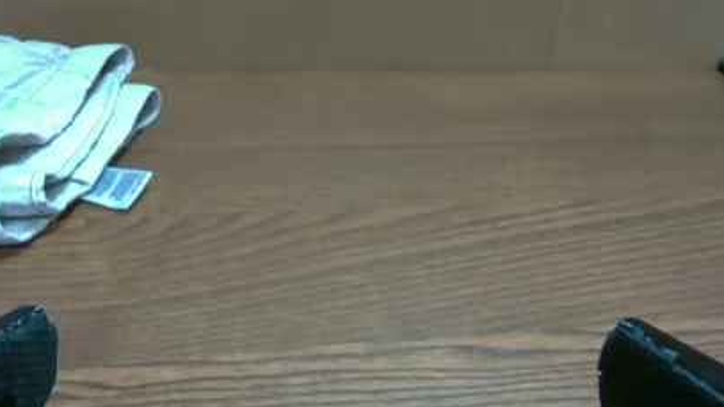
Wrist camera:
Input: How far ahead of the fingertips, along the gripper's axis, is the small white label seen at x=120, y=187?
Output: roughly 28.1 cm
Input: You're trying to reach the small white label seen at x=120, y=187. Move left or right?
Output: left
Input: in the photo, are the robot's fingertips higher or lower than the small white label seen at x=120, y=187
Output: lower
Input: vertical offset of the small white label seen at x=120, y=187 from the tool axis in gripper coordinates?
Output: down by 14.0 cm
